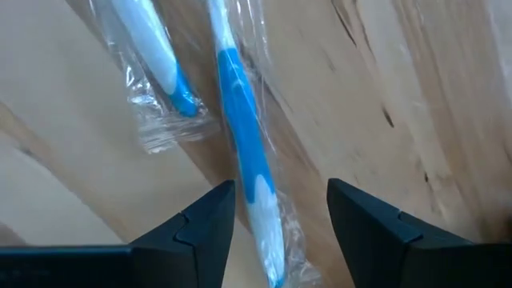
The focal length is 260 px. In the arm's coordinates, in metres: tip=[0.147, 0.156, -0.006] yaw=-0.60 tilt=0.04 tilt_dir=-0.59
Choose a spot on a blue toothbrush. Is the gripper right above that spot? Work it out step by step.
Blue toothbrush: at (244, 152)
Going straight down, the gripper lands at: (284, 179)
Error right in the picture ≈ -0.018 m
Error up in the picture ≈ 0.017 m
Picture right, in the arm's axes = (cos(yaw), sin(yaw)) = (cos(-0.60), sin(-0.60)) = (0.825, -0.565)
Picture up, in the arm's axes = (-sin(yaw), cos(yaw)) = (0.565, 0.825)
Move = error right * picture right + error up * picture up = -0.018 * (0.825, -0.565) + 0.017 * (0.565, 0.825) = (-0.005, 0.024) m
Goal = tip + move = (0.147, 0.156) + (-0.005, 0.024) = (0.142, 0.180) m
Distance to move = sqrt((-0.005)^2 + 0.024^2) = 0.025 m
Lined up (within 0.02 m)? 0.025 >= 0.02, so no
